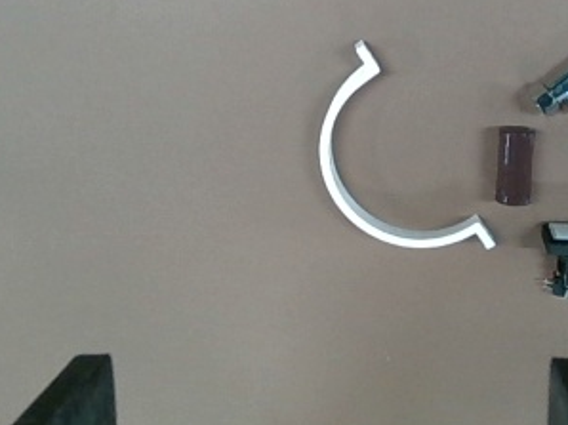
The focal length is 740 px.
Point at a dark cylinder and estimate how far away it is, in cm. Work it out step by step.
Pixel: (513, 183)
Edge pixels: (513, 205), (517, 127)
Apparent size = √((517 - 513)² + (205 - 127)²) = 78 px
Physical size ≈ 6.4 cm
Distance from the camera = focal length × physical size / apparent size = 740 × 6.4 / 78 = 60.7 cm
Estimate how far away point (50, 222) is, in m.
0.643
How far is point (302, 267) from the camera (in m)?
0.642
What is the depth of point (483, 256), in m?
0.634
